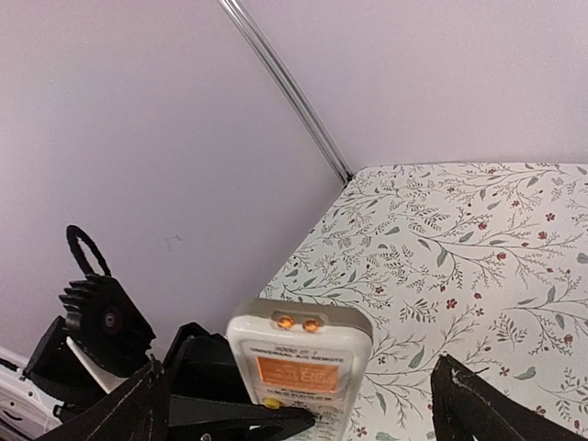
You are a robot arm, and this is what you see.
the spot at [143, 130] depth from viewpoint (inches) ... 21.6
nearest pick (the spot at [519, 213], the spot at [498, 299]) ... spot at [498, 299]
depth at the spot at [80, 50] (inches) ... 17.6
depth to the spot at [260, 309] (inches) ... 4.0
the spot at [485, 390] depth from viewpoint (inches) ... 2.5
